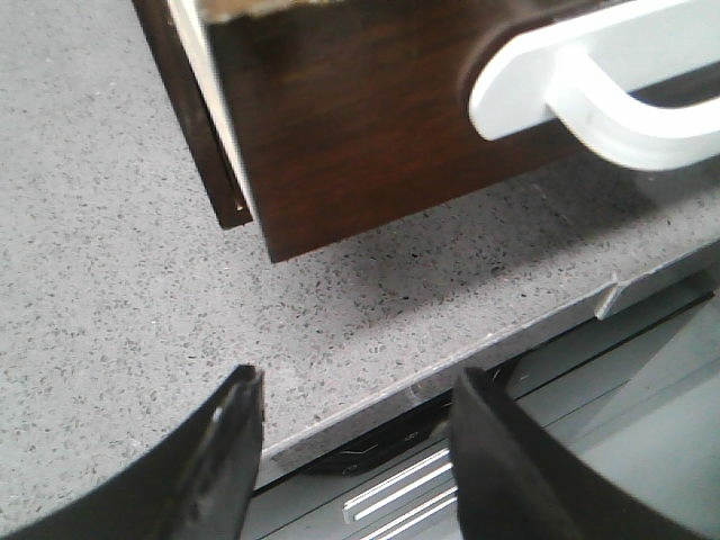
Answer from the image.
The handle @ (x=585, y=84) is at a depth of 5.1 in.
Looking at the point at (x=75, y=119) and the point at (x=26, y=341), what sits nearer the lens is the point at (x=26, y=341).
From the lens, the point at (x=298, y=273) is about 11.4 in away.
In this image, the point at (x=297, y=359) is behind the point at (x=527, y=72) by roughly 5.3 in.
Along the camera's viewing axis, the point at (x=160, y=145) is 13.5 in out.
